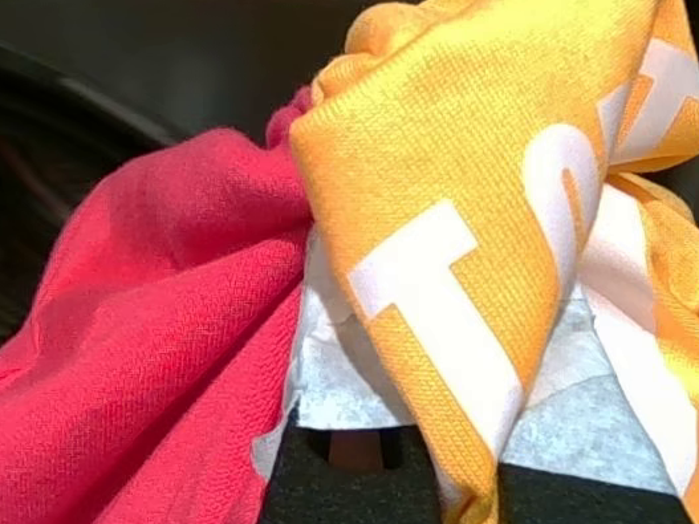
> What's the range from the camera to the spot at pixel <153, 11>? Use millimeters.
308
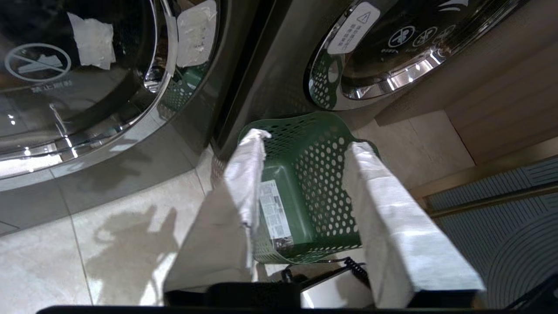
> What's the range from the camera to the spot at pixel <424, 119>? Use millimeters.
1293
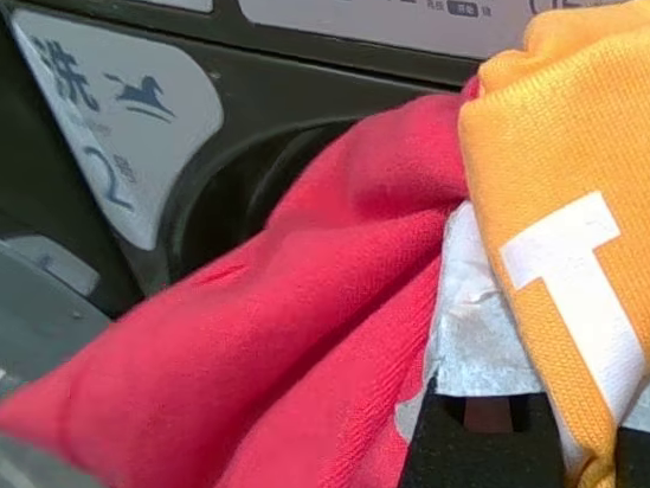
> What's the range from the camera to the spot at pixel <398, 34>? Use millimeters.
248
